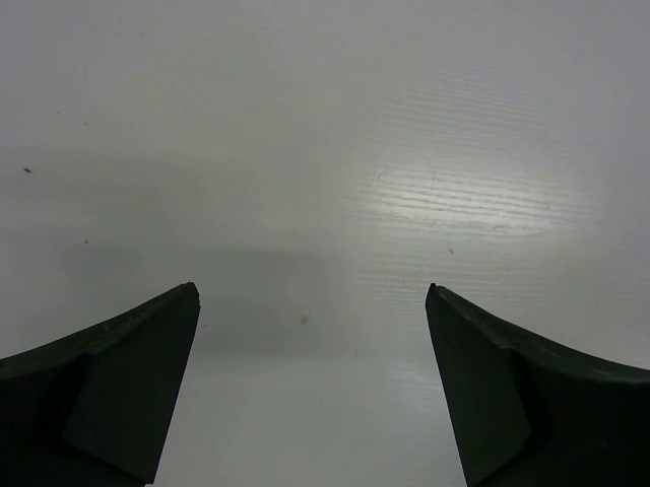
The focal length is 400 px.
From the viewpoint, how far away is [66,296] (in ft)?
0.815

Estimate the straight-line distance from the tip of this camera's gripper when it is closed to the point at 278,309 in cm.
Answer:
11.4

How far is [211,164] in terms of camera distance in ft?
0.805

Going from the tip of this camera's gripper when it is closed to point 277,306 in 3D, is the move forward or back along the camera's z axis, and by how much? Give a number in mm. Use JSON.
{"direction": "forward", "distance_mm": 108}

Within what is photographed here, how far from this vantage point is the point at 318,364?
263 mm

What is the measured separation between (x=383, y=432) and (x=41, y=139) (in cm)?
28.8

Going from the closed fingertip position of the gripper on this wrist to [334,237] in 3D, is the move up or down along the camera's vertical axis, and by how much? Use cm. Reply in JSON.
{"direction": "up", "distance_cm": 2.2}

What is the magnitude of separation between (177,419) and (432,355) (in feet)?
0.573

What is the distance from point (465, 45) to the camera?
247 mm

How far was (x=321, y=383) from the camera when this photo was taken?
26.4 centimetres

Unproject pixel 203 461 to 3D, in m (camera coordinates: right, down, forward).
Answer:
(-0.084, 0.146, 0.265)

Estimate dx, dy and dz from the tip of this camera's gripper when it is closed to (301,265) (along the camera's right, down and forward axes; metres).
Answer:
(-0.011, -0.005, 0.106)

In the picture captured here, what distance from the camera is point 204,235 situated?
0.250 meters

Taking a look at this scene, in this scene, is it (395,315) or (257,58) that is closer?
(257,58)

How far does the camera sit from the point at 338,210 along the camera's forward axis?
0.253 meters

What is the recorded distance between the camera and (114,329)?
98mm

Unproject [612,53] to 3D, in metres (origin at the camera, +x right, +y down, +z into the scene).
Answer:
(0.182, -0.123, 0.253)

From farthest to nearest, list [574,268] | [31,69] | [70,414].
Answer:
[574,268] → [31,69] → [70,414]

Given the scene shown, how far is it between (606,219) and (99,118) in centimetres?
33.2

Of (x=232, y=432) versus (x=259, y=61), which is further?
(x=232, y=432)

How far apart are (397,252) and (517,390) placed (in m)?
0.180

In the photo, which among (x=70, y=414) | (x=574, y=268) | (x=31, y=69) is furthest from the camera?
(x=574, y=268)

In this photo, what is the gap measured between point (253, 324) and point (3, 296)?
0.156 m

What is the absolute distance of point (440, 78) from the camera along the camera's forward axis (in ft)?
0.814

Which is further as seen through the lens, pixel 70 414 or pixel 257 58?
pixel 257 58

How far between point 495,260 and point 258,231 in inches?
6.14

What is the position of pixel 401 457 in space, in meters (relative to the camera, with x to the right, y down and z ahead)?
(0.050, 0.148, 0.274)
